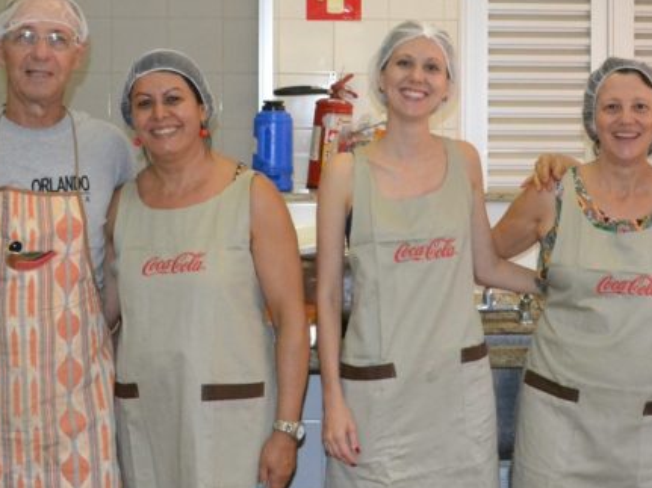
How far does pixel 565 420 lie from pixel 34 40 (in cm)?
126

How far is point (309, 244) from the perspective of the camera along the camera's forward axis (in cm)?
281

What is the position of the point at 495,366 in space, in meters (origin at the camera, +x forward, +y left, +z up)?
(2.45, -0.38, -0.27)

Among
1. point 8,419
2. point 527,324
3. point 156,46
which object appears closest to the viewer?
point 8,419

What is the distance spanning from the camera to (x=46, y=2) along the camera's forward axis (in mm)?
2120

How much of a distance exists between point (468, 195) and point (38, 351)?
34.4 inches

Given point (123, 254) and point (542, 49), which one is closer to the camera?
point (123, 254)

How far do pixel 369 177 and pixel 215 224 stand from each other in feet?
1.07

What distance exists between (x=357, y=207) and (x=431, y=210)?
0.48 feet

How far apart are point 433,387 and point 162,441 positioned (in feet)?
1.70

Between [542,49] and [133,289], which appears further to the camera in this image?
[542,49]

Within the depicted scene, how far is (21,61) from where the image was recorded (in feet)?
6.86

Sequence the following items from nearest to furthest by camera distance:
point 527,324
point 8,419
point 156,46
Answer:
point 8,419
point 527,324
point 156,46

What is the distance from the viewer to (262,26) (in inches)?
179

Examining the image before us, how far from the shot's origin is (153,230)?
2.10 meters

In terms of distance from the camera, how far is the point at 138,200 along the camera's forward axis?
85.0 inches

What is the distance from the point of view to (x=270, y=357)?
6.97ft

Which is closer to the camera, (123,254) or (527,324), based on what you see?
(123,254)

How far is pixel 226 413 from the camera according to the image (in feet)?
6.75

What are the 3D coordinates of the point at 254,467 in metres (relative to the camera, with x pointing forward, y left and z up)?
(2.09, 0.13, -0.41)

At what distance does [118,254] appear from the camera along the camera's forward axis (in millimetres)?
2118

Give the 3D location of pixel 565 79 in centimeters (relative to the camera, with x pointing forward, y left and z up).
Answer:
(467, -103, 71)

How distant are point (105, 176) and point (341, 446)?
2.26 ft
